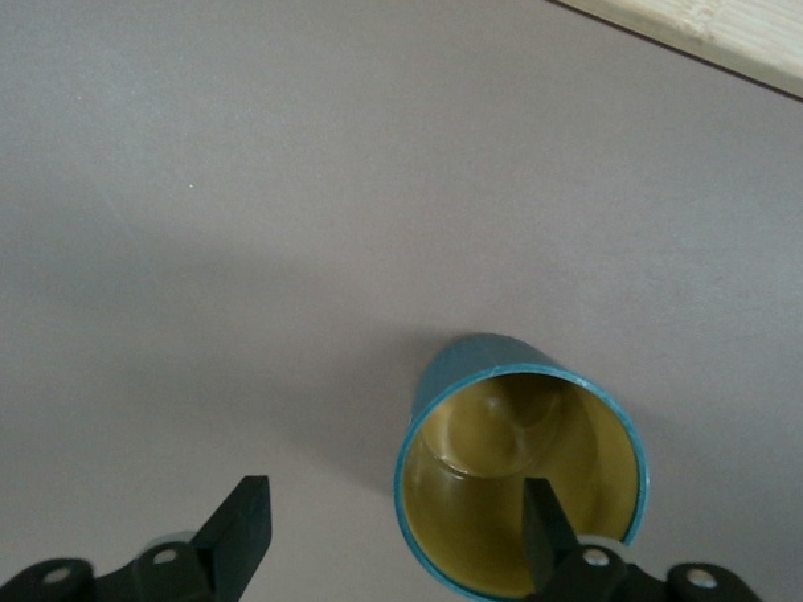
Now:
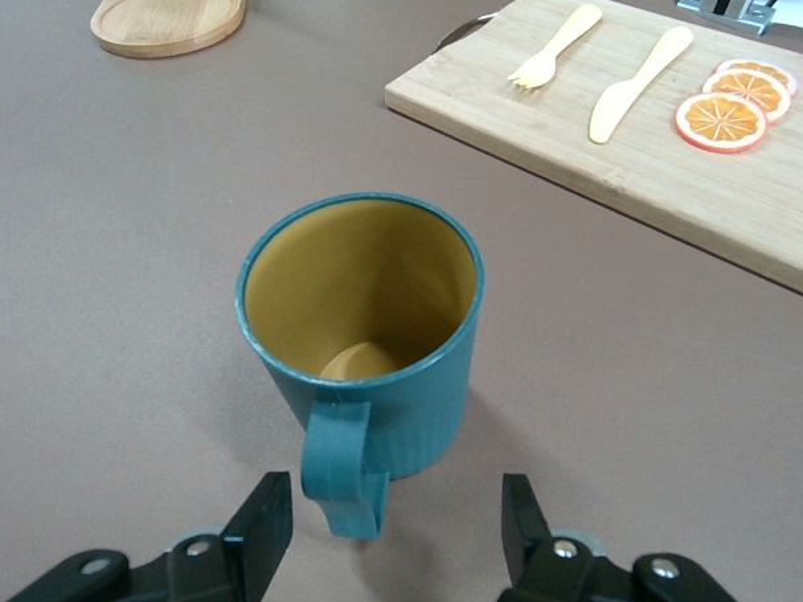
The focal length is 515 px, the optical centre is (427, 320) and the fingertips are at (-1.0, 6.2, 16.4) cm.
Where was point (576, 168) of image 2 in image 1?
[644, 10]
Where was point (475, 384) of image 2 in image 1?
[564, 363]
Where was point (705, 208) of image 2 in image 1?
out of view
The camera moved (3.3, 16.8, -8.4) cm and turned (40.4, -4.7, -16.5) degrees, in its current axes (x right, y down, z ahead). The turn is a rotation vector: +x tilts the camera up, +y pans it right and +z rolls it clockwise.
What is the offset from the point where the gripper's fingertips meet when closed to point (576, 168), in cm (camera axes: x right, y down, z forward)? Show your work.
Match in image 1: (644, 10)
Lens distortion: small
Corrected for the turn = (644, 10) rotated by (-40.4, 4.7, 16.5) degrees = (695, 471)
Parallax in y = 471 - 168 = 303 px
Pixels from centre = 471 - 320 = 151 px
Depth = (focal length * move down - pixels from centre * move ahead) / parallax = (515 * 16.8 - 151 * (-8.4)) / 303 = (8652 - (-1268.4)) / 303 = 9920.4 / 303 = 32.7 cm
Right of the camera = (x - centre x) * depth / focal length = (576 - 427) * 32.7 / 515 = 9.5 cm
Down from the camera = (y - centre y) * depth / focal length = (168 - 320) * 32.7 / 515 = -9.7 cm
From the fingertips = (right, down, depth) - fingertips = (9.5, -9.7, 32.7) - (-1.0, 6.2, 16.4) = (10.5, -15.9, 16.3) cm
Between the fingers? no
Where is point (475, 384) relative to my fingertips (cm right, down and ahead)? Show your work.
Match in image 1: (564, 363)
Lens distortion: small
Corrected for the turn = (564, 363) rotated by (-40.4, 4.7, 16.5) degrees = (589, 920)
Parallax in y = 920 - 384 = 536 px
Pixels from centre = 920 - 320 = 600 px
Depth = (focal length * move down - pixels from centre * move ahead) / parallax = (515 * 16.8 - 600 * (-8.4)) / 536 = (8652 - (-5040)) / 536 = 13692 / 536 = 25.5 cm
Right of the camera = (x - centre x) * depth / focal length = (475 - 427) * 25.5 / 515 = 2.4 cm
Down from the camera = (y - centre y) * depth / focal length = (384 - 320) * 25.5 / 515 = 3.2 cm
From the fingertips = (right, down, depth) - fingertips = (2.4, 3.2, 25.5) - (-1.0, 6.2, 16.4) = (3.4, -3.0, 9.1) cm
Between the fingers? no
